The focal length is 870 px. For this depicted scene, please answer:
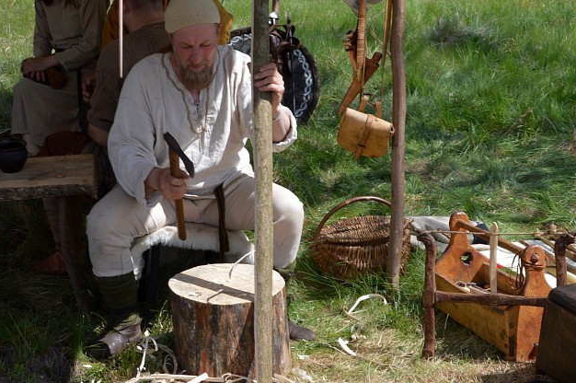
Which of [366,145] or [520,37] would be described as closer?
[366,145]

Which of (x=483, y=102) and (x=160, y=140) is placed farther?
(x=483, y=102)

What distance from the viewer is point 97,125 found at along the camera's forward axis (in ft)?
14.2

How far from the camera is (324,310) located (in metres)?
4.27

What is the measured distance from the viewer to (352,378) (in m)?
3.66

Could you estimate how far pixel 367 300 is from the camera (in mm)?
4298

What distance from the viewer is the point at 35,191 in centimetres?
366

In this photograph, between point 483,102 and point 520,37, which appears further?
point 520,37

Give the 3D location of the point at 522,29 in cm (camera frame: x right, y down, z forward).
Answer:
(221, -153, 838)

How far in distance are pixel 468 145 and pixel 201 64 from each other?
2971 millimetres

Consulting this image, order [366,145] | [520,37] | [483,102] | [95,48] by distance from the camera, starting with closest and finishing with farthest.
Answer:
[366,145] < [95,48] < [483,102] < [520,37]

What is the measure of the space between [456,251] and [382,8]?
6.10 metres

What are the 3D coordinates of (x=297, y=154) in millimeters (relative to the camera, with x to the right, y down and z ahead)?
(68, -259, 6173)

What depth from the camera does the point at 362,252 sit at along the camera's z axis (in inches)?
172

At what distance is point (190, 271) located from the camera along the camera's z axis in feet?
12.3

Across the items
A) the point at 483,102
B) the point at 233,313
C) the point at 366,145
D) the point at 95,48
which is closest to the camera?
the point at 233,313

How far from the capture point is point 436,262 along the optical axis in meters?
4.21

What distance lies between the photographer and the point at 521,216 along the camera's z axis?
17.0 ft

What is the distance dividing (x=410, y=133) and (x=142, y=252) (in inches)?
121

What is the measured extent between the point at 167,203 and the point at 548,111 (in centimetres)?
366

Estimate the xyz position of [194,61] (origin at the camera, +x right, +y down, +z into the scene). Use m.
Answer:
(-0.40, -0.55, 3.78)

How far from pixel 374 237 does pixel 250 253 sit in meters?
0.71

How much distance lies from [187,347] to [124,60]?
152cm
